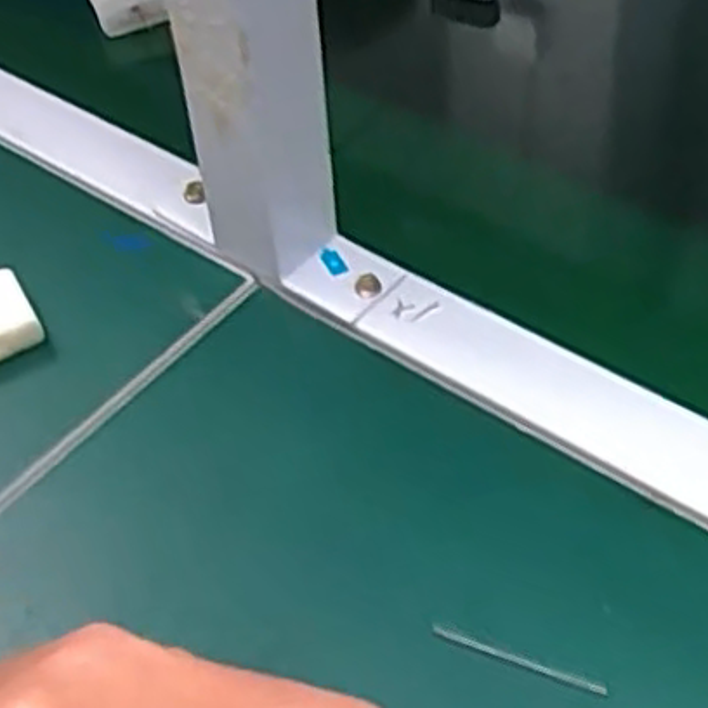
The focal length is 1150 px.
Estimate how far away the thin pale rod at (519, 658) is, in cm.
37.5
